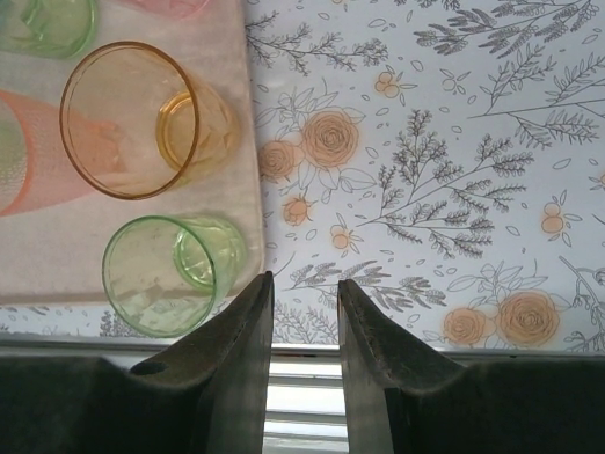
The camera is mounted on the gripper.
What's the fingertip-to-target distance if the target is the tray near x=38, y=257, in centimeters? Return JSON.
=> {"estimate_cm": 31.4}
